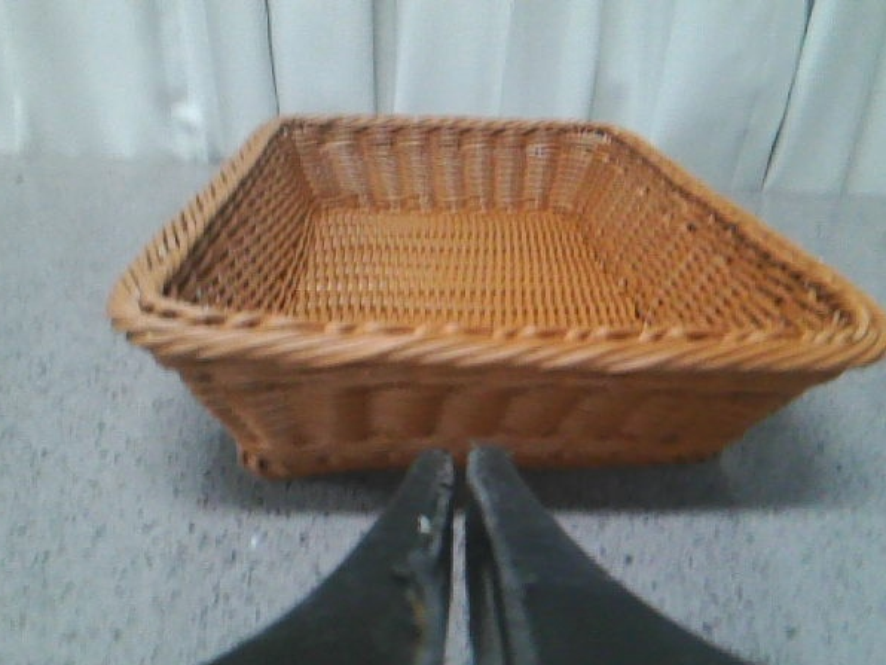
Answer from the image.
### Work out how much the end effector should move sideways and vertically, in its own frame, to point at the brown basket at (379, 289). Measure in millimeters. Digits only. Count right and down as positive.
[-36, 40]

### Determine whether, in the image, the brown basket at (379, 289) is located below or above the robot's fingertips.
above

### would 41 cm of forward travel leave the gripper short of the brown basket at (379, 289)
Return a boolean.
false

